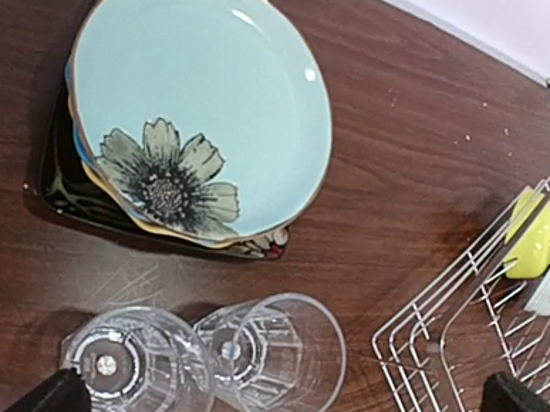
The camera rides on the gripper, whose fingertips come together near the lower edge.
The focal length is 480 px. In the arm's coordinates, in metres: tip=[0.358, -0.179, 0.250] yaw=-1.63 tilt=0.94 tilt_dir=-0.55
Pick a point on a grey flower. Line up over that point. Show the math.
Grey flower: at (161, 175)
Going straight down, the gripper lands at: (89, 347)
Error right in the picture ≈ 0.026 m
Error up in the picture ≈ 0.111 m
Picture right, in the arm's axes = (cos(yaw), sin(yaw)) = (cos(-1.63), sin(-1.63)) = (-0.059, -0.998)
Picture up, in the arm's axes = (-sin(yaw), cos(yaw)) = (0.998, -0.059)
Move = error right · picture right + error up · picture up = 0.026 · (-0.059, -0.998) + 0.111 · (0.998, -0.059) = (0.109, -0.032) m
Target = tip + move = (0.358, -0.179) + (0.109, -0.032) = (0.467, -0.211) m
Length of the move = √(0.109² + (-0.032)²) = 0.114 m
Lined up to begin with (within 0.02 m)? 0.114 ≥ 0.02, so no
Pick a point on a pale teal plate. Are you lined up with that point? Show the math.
Pale teal plate: at (202, 108)
Going straight down, the gripper lands at: (89, 347)
Error right in the picture ≈ 0.050 m
Error up in the picture ≈ 0.163 m
Picture right, in the arm's axes = (cos(yaw), sin(yaw)) = (cos(-1.63), sin(-1.63)) = (-0.059, -0.998)
Picture up, in the arm's axes = (-sin(yaw), cos(yaw)) = (0.998, -0.059)
Move = error right · picture right + error up · picture up = 0.050 · (-0.059, -0.998) + 0.163 · (0.998, -0.059) = (0.160, -0.060) m
Target = tip + move = (0.358, -0.179) + (0.160, -0.060) = (0.518, -0.239) m
Length of the move = √(0.160² + (-0.060)²) = 0.171 m
Lined up (within 0.02 m)? 0.171 ≥ 0.02, so no
